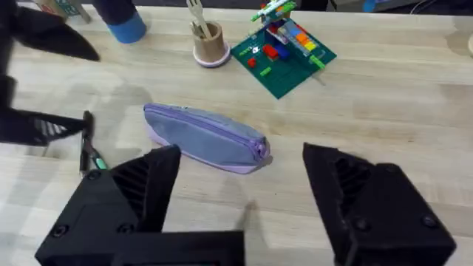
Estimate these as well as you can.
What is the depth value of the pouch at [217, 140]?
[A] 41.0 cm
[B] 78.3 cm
A

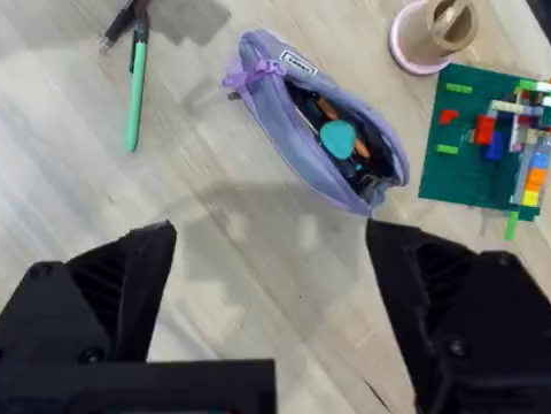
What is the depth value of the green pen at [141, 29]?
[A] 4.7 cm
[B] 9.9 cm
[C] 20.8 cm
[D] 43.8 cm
D

